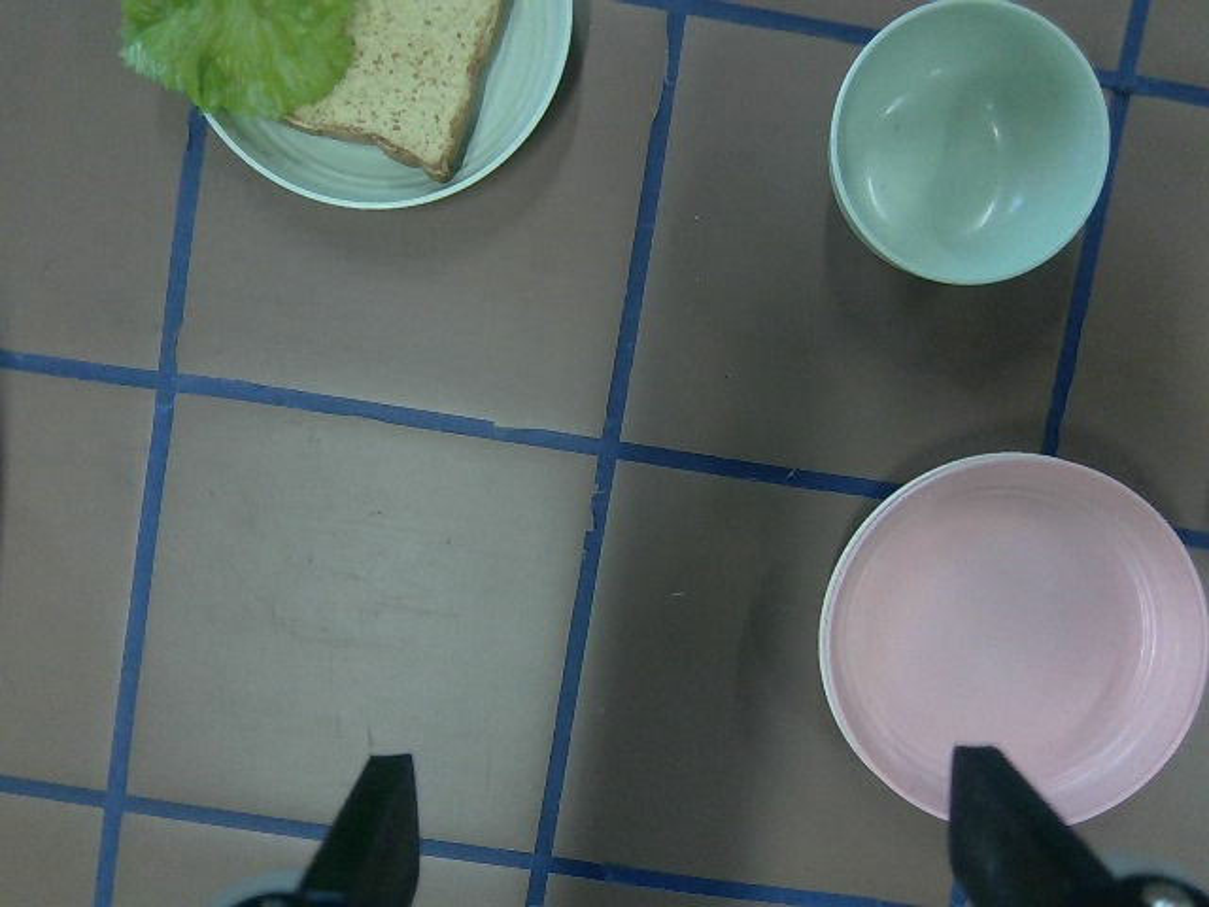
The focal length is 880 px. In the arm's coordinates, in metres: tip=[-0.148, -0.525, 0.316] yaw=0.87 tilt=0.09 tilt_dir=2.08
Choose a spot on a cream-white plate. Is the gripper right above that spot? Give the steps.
Cream-white plate: at (346, 174)
Where the gripper would land: (619, 542)
Gap right in the image ≈ -0.140 m
Gap up in the image ≈ 0.200 m
Image right, in the arm's axes = (cos(yaw), sin(yaw)) = (cos(0.87), sin(0.87)) = (0.645, 0.764)
Image up, in the arm's axes = (-sin(yaw), cos(yaw)) = (-0.764, 0.645)
Move = gap right × image right + gap up × image up = -0.140 × (0.645, 0.764) + 0.200 × (-0.764, 0.645) = (-0.243, 0.022) m
Goal = tip + move = (-0.148, -0.525) + (-0.243, 0.022) = (-0.391, -0.503) m
Distance to move = √((-0.243)² + 0.022²) = 0.244 m
Lined up (within 0.02 m)? 0.244 ≥ 0.02, so no
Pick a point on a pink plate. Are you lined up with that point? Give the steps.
Pink plate: at (1013, 605)
Where the gripper would land: (619, 542)
Gap right in the image ≈ 0.218 m
Gap up in the image ≈ -0.041 m
Image right, in the arm's axes = (cos(yaw), sin(yaw)) = (cos(0.87), sin(0.87)) = (0.645, 0.764)
Image up, in the arm's axes = (-sin(yaw), cos(yaw)) = (-0.764, 0.645)
Move = gap right × image right + gap up × image up = 0.218 × (0.645, 0.764) + (-0.041) × (-0.764, 0.645) = (0.172, 0.140) m
Goal = tip + move = (-0.148, -0.525) + (0.172, 0.140) = (0.024, -0.385) m
Distance to move = √(0.172² + 0.140²) = 0.222 m
Lined up (within 0.02 m)? 0.222 ≥ 0.02, so no
